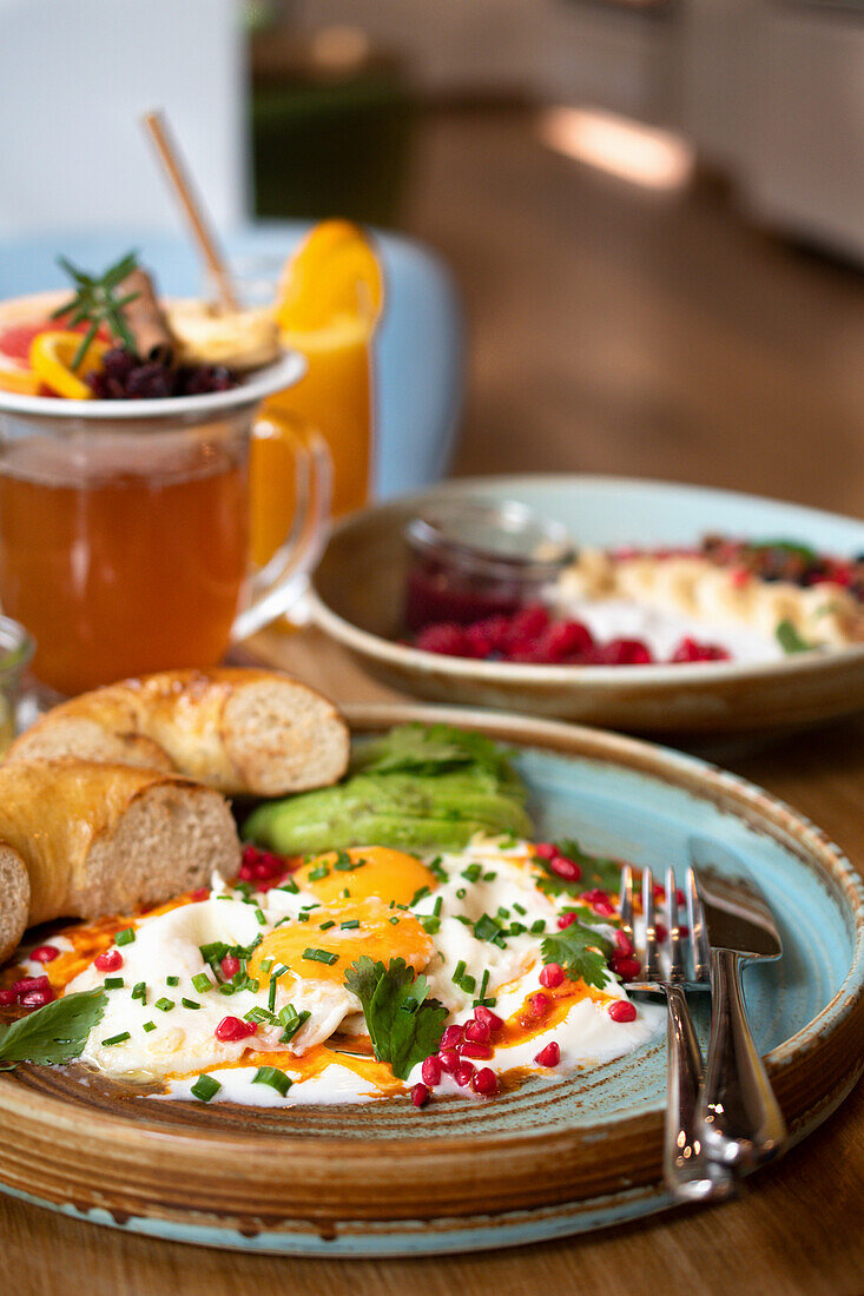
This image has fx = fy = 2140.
Length of the straight line joining the wooden stirrer stick at pixel column 192, row 209 and the glass of orange juice at pixel column 330, row 378?
1. 3.9 inches 2. 2.1 inches 3. 1.1 inches
Answer: 1
Find the distance between the silver fork at pixel column 679, row 1039 and the silver knife at pixel column 732, row 1045.
Answer: 0.6 inches.
What's your best estimate of how long the glass of orange juice at pixel column 330, row 378 is?
1. 23.7 inches 2. 11.7 inches 3. 5.8 inches 4. 2.9 inches
Answer: 3
Would you mind estimating how wide the wooden stirrer stick at pixel column 192, row 209 is?
Answer: 0.3 inches.
What's the straight distance from the small glass jar at pixel column 479, row 560 over to the fried egg at pixel column 312, row 961?
1. 23.6 inches 2. 12.3 inches
Answer: 2
Which one's nearer, the wooden stirrer stick at pixel column 192, row 209 or the silver fork at pixel column 679, row 1039?
1. the wooden stirrer stick 2. the silver fork
Answer: 2
